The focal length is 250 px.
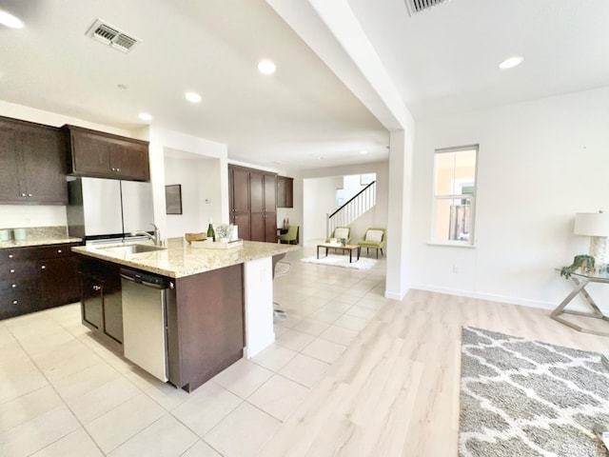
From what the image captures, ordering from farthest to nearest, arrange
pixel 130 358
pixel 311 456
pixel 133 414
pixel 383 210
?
pixel 383 210, pixel 130 358, pixel 133 414, pixel 311 456

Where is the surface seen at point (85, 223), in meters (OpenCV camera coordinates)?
(-2.92, -0.07, 3.33)

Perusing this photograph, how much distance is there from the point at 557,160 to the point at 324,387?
3.80m

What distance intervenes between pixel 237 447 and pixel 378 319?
2033 millimetres

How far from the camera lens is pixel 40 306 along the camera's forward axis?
10.3 feet

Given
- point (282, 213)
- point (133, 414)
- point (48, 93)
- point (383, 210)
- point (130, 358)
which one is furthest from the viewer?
point (282, 213)

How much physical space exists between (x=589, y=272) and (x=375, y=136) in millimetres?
3443

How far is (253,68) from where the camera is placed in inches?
93.3

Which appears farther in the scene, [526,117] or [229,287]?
[526,117]

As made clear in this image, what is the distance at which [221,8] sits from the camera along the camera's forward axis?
5.42 feet

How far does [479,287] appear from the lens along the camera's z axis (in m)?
3.60

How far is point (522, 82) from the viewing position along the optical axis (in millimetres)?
2684

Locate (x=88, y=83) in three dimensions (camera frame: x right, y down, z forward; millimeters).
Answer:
(-2294, -1538, 2646)

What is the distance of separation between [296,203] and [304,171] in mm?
1141

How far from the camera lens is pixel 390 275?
3.65 meters

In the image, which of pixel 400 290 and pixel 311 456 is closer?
pixel 311 456

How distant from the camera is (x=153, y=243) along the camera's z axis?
2.79 metres

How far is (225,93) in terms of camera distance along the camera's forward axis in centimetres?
290

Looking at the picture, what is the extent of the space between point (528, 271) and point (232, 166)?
5.68 metres

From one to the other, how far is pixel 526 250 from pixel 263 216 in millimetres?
5423

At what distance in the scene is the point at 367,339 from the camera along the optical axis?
251cm

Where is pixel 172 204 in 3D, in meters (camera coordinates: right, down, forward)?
(-2.97, -0.55, 5.62)

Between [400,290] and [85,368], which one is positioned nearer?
[85,368]
